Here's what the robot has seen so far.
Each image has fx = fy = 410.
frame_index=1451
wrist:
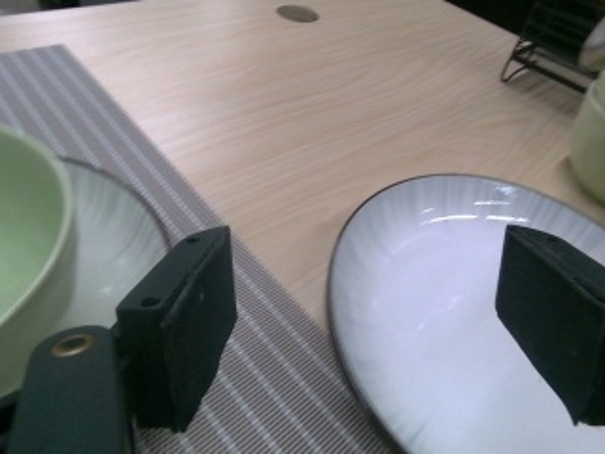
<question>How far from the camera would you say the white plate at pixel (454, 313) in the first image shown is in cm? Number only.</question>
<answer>20.2</answer>
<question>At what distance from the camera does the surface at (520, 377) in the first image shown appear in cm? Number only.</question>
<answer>18.3</answer>
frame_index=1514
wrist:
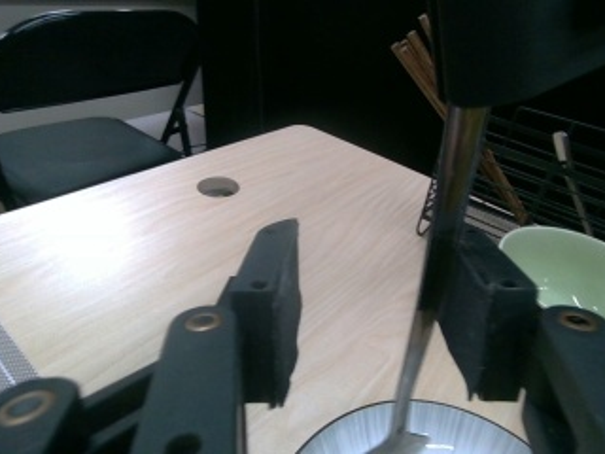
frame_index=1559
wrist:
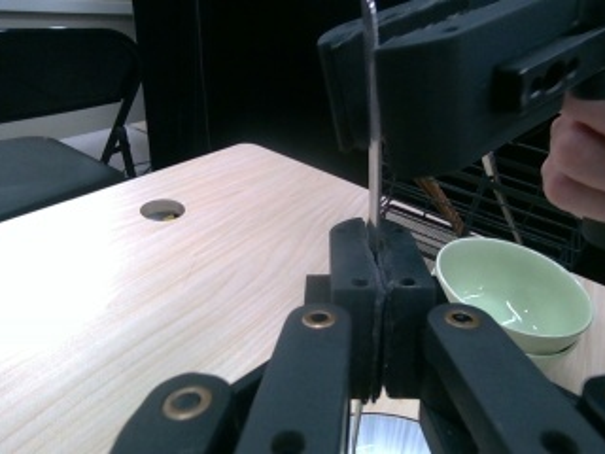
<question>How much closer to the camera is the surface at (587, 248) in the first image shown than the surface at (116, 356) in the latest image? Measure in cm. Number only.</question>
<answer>9.5</answer>
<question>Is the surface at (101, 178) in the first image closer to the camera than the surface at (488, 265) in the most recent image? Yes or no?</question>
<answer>Yes.</answer>
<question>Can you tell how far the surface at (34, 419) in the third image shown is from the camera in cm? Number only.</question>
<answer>26.8</answer>
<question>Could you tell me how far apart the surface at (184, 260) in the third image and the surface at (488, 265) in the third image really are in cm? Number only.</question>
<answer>29.4</answer>
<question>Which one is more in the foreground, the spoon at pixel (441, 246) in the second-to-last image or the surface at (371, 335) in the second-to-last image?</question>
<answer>spoon at pixel (441, 246) in the second-to-last image</answer>
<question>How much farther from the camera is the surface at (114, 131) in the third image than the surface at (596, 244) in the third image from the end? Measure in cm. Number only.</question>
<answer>83.1</answer>
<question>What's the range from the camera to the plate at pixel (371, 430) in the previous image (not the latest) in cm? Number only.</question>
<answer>23.3</answer>
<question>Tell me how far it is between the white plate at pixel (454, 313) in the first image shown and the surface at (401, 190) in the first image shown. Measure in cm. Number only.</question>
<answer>7.1</answer>
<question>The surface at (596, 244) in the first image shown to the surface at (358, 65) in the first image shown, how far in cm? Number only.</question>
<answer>27.5</answer>
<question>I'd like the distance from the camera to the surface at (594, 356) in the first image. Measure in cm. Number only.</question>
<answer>6.1</answer>
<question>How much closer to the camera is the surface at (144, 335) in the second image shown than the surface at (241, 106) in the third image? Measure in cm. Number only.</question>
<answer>118.3</answer>
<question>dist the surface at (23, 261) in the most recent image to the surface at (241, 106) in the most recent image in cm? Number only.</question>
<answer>119.9</answer>
